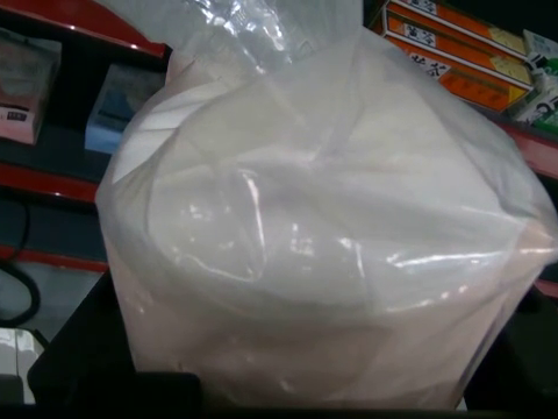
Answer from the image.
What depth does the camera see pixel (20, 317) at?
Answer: 0.93 metres
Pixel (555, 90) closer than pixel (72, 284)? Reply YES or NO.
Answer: YES
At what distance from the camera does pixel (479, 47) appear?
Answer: 0.42 metres
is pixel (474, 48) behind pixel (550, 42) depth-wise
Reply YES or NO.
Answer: NO
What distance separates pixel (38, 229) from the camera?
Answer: 0.94 metres
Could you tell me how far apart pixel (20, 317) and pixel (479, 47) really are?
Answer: 1.09 metres
